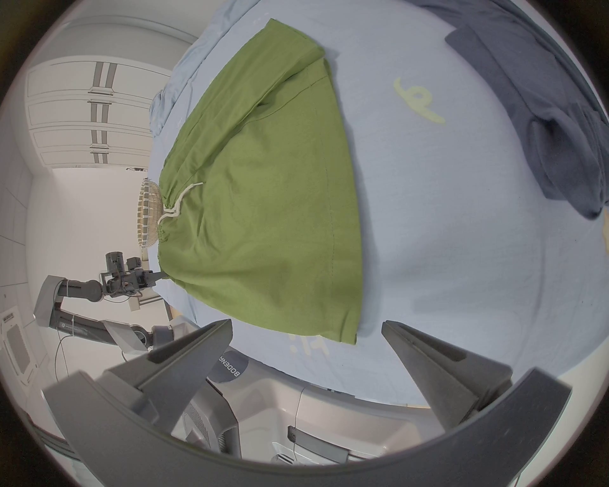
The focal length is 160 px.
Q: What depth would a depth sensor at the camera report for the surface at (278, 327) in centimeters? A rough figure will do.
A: 15
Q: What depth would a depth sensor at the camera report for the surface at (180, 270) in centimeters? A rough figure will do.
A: 26
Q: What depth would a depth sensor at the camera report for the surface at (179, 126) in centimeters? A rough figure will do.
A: 37
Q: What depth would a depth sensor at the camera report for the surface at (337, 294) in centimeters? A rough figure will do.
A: 12
